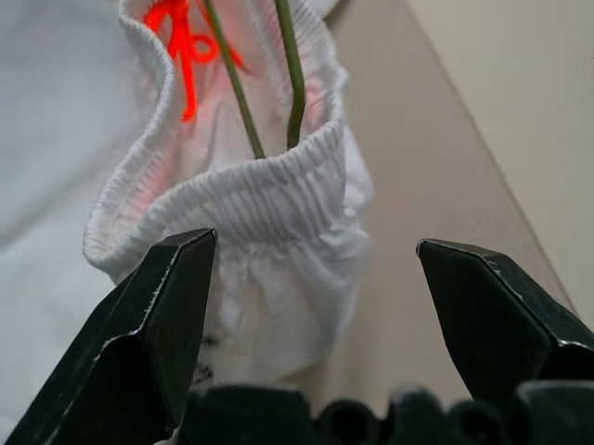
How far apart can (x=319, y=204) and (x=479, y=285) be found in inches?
1.71

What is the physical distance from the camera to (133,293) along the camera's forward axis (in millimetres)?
64

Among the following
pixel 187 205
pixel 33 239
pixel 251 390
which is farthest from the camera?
pixel 33 239

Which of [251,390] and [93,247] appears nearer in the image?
[251,390]

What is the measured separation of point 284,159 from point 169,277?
40 millimetres

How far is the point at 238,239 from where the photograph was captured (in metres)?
0.103

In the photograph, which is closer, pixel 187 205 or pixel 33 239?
pixel 187 205

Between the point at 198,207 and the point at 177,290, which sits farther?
the point at 198,207

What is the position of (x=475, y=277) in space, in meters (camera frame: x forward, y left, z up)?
(0.075, -0.038, -0.012)

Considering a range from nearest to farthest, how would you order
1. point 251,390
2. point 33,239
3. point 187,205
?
point 251,390, point 187,205, point 33,239

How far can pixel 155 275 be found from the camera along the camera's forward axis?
0.068 metres

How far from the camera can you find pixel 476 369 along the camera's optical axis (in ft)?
0.248

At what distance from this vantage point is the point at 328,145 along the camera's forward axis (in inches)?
3.70

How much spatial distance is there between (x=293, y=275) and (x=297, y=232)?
0.62 inches

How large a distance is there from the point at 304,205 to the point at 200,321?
0.039 meters

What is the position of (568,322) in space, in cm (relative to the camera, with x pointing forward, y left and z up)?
(6.0, -4.6, -1.7)

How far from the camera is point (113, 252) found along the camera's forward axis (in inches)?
3.97

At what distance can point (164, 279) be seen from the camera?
6.7 cm

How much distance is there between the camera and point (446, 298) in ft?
0.290

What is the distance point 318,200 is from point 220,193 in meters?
0.026

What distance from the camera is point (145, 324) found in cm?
5.9

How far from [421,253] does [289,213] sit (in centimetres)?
3.8

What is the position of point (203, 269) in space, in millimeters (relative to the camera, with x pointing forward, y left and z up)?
(87, 21, -11)
